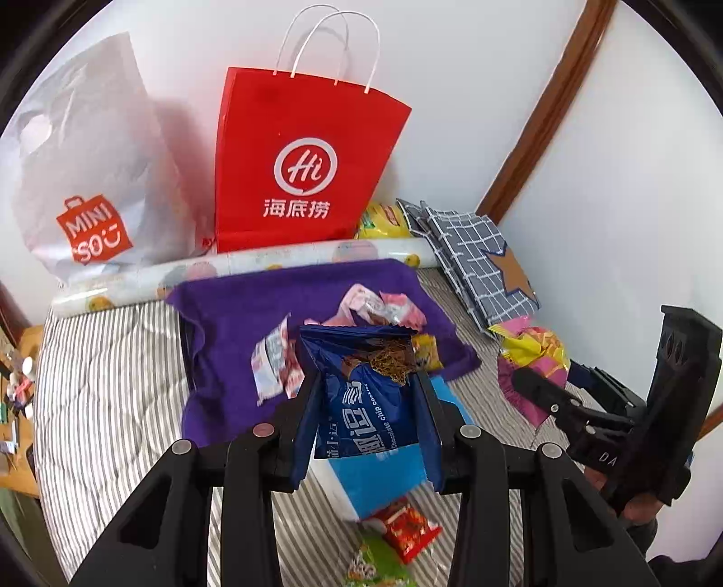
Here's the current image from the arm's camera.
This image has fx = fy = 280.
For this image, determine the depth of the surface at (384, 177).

roughly 0.522 metres

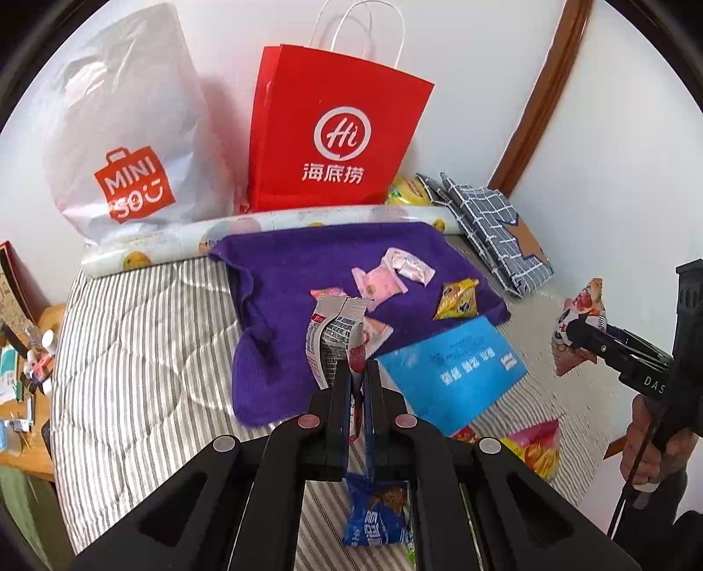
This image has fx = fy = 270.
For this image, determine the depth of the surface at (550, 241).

roughly 0.609 metres

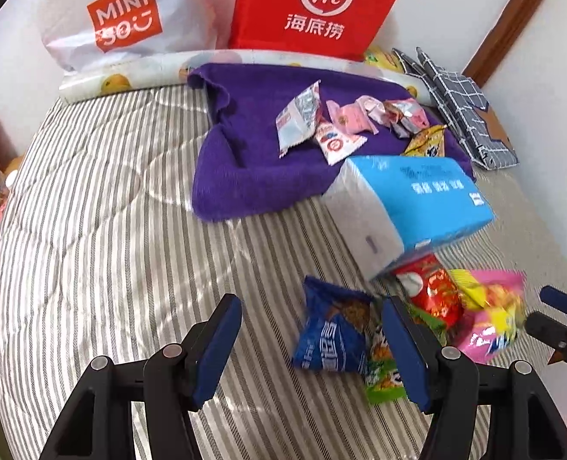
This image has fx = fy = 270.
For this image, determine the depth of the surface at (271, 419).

roughly 0.134 metres

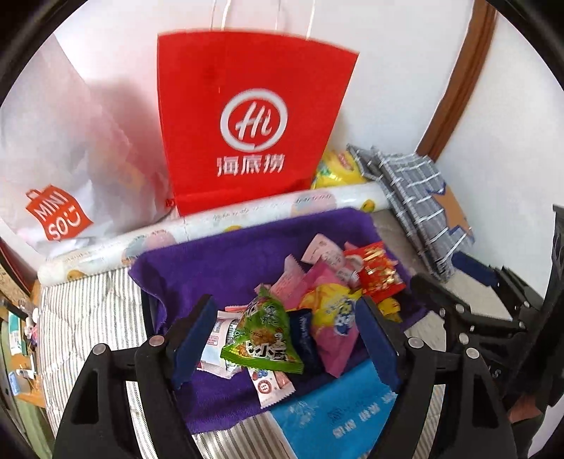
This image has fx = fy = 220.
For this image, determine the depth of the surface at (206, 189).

roughly 0.290 metres

